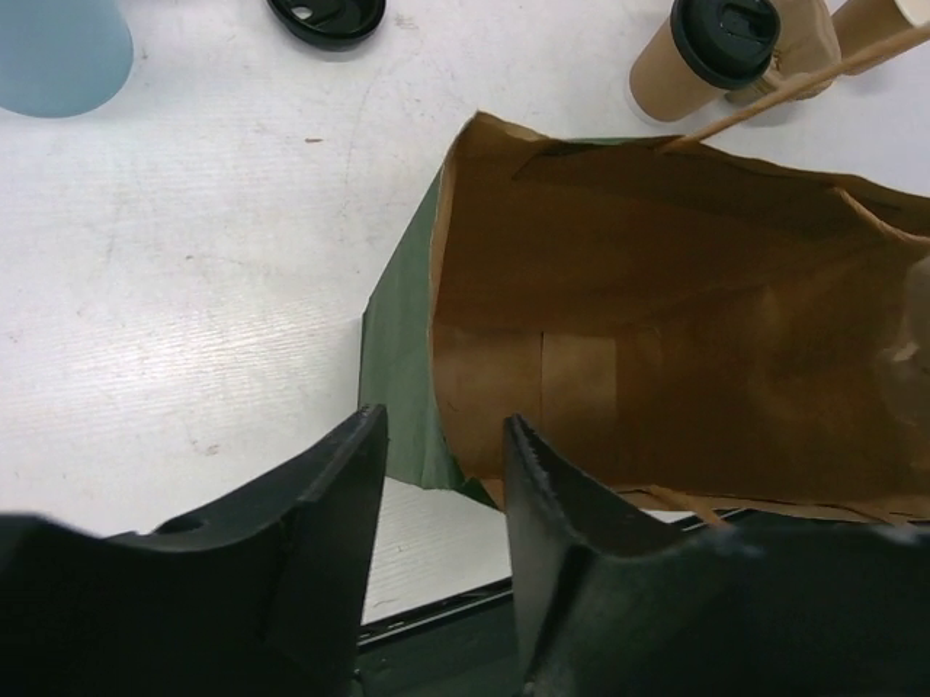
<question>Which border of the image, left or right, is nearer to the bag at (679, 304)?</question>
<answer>right</answer>
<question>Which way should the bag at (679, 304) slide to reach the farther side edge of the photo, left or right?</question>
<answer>left</answer>
